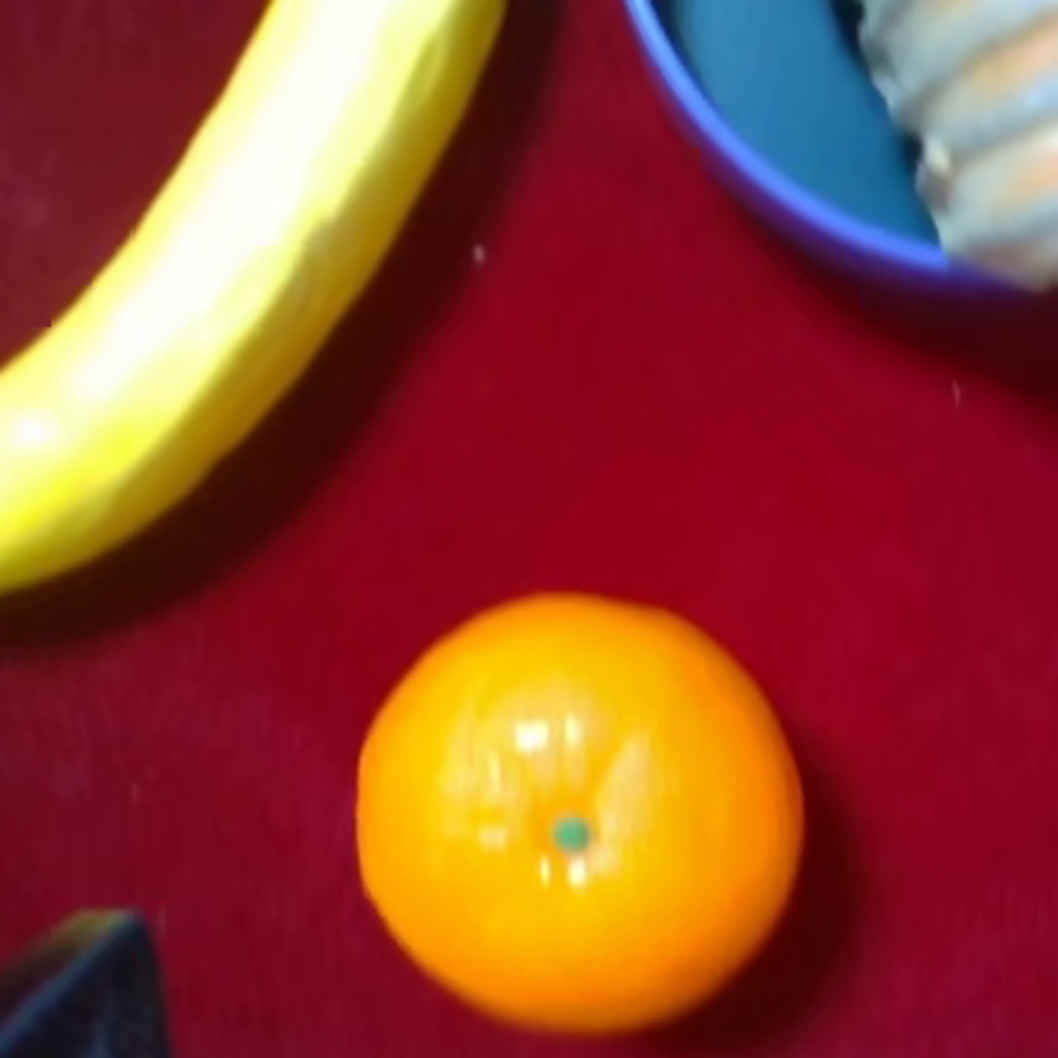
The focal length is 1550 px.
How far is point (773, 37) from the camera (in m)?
0.298
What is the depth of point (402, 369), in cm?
30.1
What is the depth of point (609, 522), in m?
0.305
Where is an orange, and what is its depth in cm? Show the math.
Pixel: (583, 790)
Endpoints: (359, 813), (801, 813)
Apparent size = 801 − 359 = 442 px
Real size ≈ 7.2 cm
Distance = focal length × real size / apparent size = 1550 × 7.2 / 442 = 25.2 cm
